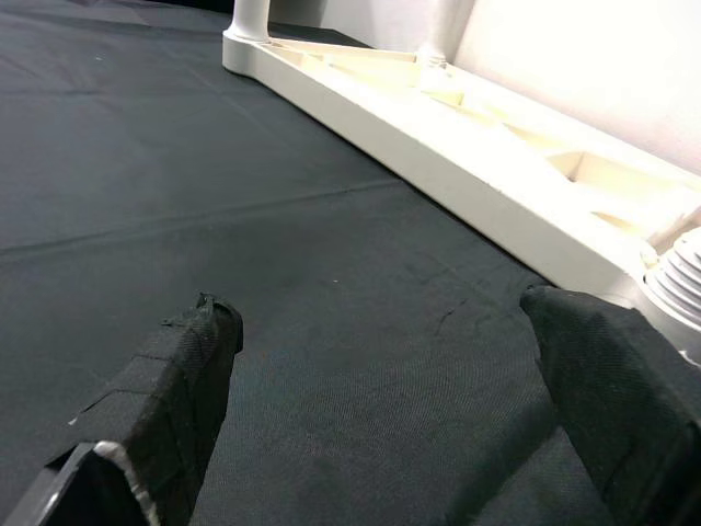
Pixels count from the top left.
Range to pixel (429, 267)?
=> Around 30.0 cm.
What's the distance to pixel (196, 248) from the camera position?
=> Around 24.8 cm.
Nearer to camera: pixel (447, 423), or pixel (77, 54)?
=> Pixel (447, 423).
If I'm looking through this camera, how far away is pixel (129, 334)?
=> Around 19.1 cm.
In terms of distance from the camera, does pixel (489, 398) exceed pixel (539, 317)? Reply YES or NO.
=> YES.
